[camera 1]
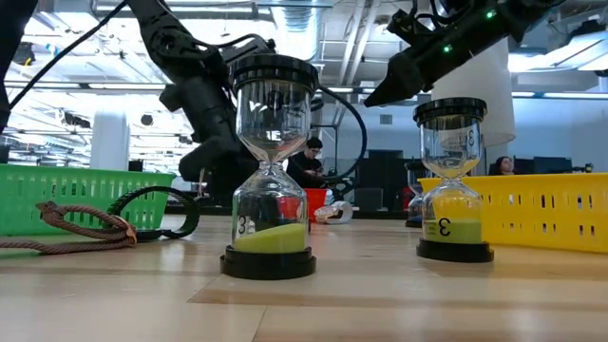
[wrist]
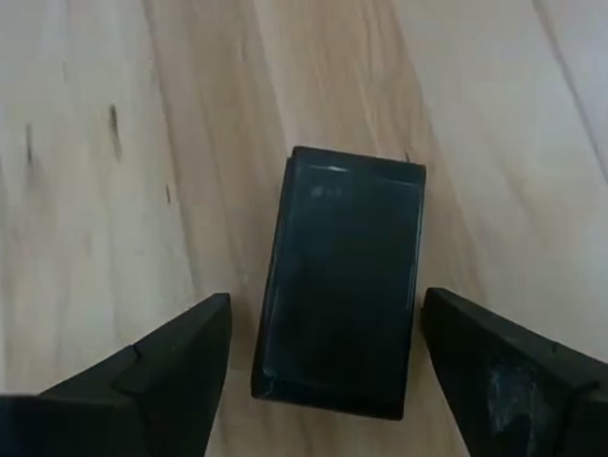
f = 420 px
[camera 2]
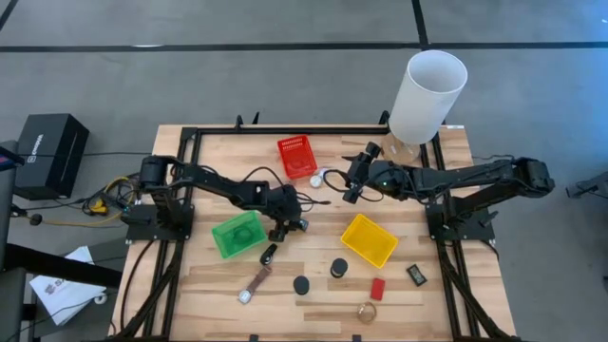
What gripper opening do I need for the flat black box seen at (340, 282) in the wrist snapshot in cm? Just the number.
3.3

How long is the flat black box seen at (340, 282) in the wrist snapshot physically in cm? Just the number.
5.9

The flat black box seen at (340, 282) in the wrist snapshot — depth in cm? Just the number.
9.5

